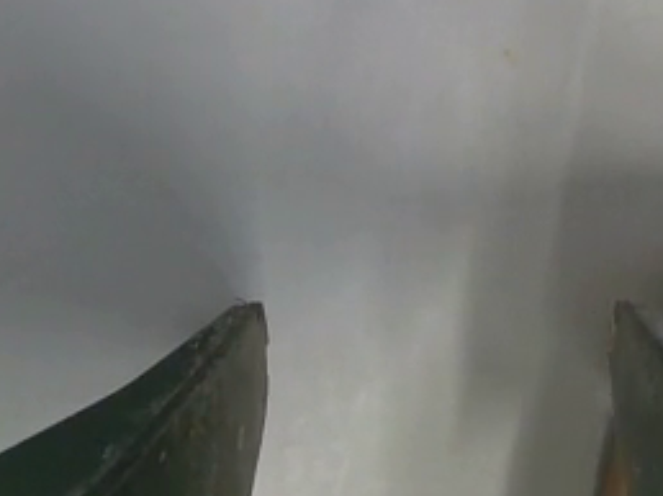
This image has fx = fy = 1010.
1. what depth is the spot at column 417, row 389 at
I'd estimate 17.1 cm.
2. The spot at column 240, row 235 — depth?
15.2 cm, roughly.
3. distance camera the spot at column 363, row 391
Approximately 16.7 cm.
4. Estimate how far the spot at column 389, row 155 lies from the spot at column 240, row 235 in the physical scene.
I'd say 2.7 cm.
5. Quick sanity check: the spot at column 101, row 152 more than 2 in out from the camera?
yes
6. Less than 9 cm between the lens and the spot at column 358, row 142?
no
